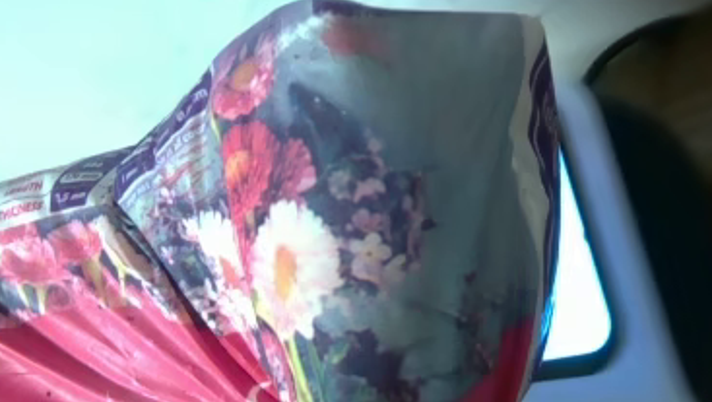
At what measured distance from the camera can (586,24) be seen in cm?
26.5

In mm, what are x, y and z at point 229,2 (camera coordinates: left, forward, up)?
(52, 272, 82)

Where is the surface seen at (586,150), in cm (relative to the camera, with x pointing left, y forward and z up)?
(-6.2, 16.8, 1.3)

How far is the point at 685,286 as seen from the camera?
0.169 meters

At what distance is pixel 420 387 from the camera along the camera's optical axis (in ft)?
0.204

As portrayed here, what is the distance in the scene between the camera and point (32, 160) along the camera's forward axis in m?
0.421

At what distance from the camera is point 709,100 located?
0.232 m

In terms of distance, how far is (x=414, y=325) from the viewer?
0.207 feet

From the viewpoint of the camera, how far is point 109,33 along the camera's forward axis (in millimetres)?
296

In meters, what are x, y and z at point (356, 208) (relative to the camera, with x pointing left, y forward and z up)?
(0.000, 0.064, -0.001)

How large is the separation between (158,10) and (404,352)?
0.252 m

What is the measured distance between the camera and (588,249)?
0.557 ft

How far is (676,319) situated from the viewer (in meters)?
0.161
